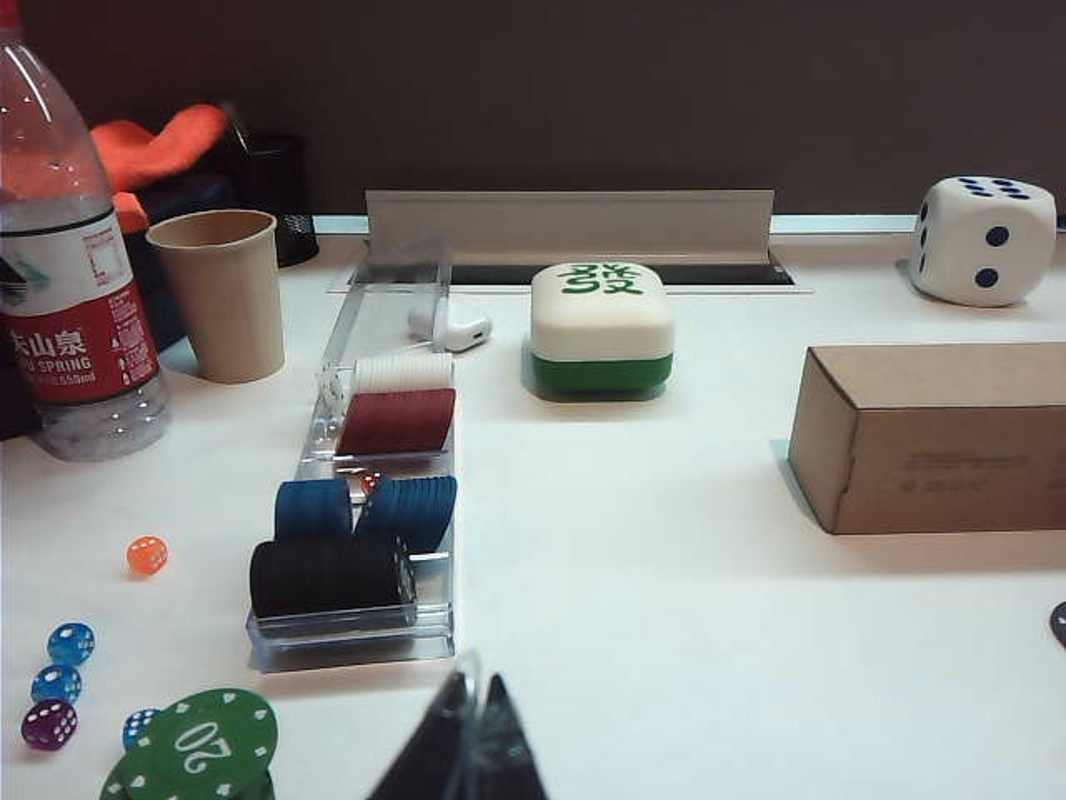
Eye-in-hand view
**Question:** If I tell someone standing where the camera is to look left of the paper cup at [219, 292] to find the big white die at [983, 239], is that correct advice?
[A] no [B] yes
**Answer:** A

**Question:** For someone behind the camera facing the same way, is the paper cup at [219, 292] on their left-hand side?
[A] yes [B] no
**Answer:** A

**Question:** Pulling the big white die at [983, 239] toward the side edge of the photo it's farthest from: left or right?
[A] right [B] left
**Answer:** B

